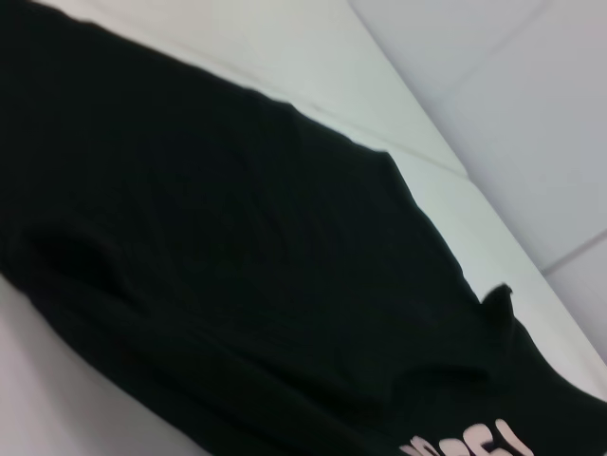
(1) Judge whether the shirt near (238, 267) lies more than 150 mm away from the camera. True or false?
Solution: true
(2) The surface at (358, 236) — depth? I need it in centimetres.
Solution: 49.0 cm
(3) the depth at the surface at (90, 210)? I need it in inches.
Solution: 11.6 in
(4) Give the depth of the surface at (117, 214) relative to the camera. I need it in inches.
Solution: 12.1 in
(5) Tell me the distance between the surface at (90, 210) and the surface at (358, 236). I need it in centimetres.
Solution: 25.1 cm
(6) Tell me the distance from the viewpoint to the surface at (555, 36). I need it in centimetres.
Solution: 95.3 cm
